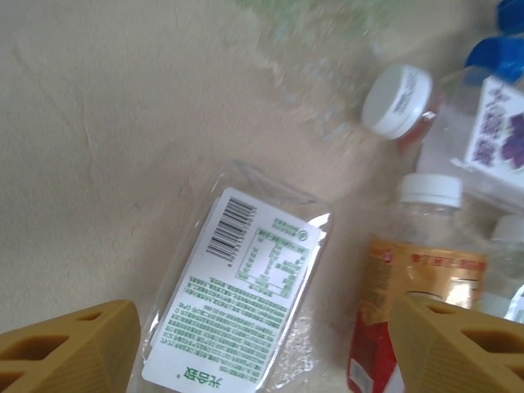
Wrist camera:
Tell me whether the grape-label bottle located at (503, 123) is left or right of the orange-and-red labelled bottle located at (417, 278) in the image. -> Right.
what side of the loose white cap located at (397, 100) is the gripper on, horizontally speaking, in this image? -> Left.
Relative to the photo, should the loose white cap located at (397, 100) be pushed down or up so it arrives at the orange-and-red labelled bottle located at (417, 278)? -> Down.
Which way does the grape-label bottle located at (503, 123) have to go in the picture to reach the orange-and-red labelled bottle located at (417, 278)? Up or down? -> Down.
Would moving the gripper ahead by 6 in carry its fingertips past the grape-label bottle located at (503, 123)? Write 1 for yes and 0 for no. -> 1
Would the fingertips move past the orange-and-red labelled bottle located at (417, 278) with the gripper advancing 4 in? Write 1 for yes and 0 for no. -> 1
